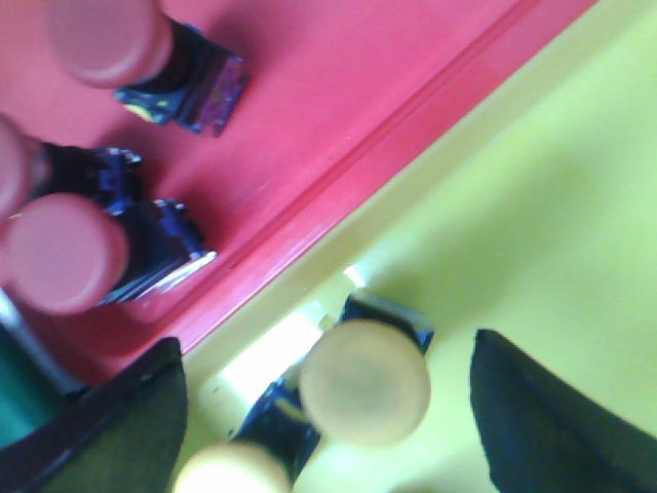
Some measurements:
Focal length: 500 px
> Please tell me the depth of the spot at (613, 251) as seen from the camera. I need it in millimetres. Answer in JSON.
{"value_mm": 204}
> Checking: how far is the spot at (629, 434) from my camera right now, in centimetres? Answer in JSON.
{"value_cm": 7.4}
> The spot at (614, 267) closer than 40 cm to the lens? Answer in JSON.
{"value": true}
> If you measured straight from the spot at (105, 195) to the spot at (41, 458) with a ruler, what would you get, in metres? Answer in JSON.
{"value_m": 0.156}
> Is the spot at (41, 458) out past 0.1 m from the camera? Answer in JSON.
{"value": false}
